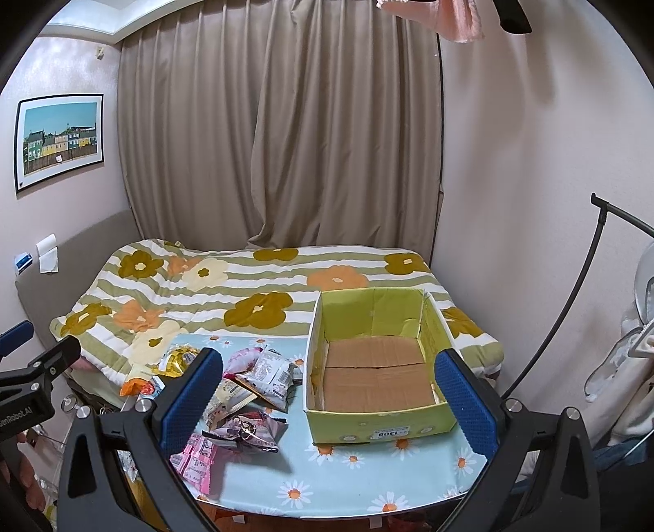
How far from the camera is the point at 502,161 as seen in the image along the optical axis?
760 mm

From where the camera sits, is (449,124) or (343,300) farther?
(449,124)

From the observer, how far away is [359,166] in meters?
1.40

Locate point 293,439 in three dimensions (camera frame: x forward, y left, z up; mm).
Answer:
(374, 60, -280)

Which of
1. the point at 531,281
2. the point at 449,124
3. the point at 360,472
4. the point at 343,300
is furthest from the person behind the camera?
the point at 449,124

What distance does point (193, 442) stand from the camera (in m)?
0.30

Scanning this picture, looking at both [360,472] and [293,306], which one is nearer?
[360,472]

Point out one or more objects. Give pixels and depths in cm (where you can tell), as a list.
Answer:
- open yellow-green cardboard box [368, 421]: 30.4 cm
- black curved stand [572, 295]

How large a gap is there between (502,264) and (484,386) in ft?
3.32

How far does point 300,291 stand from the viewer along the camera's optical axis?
1.13 meters

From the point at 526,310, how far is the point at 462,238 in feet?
1.91

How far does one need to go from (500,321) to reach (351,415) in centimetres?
88.4

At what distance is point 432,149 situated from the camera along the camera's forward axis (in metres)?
1.27

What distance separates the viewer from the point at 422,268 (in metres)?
1.27

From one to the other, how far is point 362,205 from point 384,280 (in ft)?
1.84

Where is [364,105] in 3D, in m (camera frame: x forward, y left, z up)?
(1.188, -0.215, 1.009)

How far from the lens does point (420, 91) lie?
1115 mm

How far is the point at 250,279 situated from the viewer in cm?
123.9
